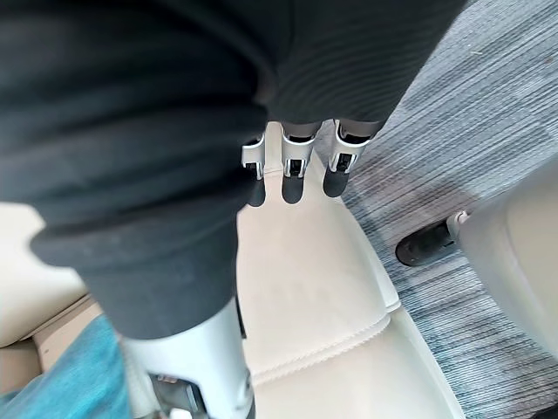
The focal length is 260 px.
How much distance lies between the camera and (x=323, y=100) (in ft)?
0.271

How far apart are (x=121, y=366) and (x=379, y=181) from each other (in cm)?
58.3

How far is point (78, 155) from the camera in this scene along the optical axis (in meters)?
0.045

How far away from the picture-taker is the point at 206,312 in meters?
0.067

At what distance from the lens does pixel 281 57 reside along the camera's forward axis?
0.063m

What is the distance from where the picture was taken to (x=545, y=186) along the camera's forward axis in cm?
18.2

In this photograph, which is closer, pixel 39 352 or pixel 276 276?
pixel 276 276

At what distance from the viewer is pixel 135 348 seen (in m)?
0.070

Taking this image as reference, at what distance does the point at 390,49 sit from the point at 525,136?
0.623 m

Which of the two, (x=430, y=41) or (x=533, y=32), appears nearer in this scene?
(x=430, y=41)

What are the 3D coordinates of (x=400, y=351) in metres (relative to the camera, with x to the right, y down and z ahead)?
(0.154, 0.157, 0.316)

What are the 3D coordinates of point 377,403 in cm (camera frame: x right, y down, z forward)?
(10.1, 17.6, 25.4)

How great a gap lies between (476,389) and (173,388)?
66.5cm

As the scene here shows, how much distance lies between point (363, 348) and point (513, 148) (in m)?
0.501

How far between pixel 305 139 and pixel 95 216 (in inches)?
4.58

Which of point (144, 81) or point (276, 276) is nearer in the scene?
point (144, 81)

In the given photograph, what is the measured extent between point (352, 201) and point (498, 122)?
0.310m

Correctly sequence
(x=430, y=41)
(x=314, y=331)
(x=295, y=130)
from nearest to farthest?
1. (x=430, y=41)
2. (x=295, y=130)
3. (x=314, y=331)

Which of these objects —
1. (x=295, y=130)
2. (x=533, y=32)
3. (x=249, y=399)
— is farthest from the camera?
(x=533, y=32)

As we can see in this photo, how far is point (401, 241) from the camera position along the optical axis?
1.869 ft

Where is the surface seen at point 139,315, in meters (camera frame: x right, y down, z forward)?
(-0.032, 0.023, 0.063)

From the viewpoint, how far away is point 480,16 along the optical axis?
532 millimetres

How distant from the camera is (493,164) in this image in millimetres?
506
